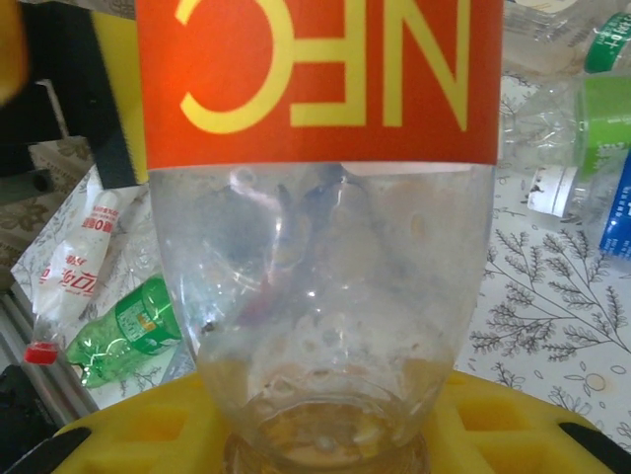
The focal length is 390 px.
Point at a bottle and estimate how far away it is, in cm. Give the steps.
Location: (139, 328)
Endpoints: (109, 311), (143, 362)
Apparent size = √((143 − 109)² + (362 − 311)²) = 61 px
Actual size ≈ 5.3 cm
Distance from the camera = focal length × actual size / apparent size = 390 × 5.3 / 61 = 33.9 cm
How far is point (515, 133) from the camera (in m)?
0.261
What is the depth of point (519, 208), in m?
0.277
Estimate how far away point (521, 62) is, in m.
0.322
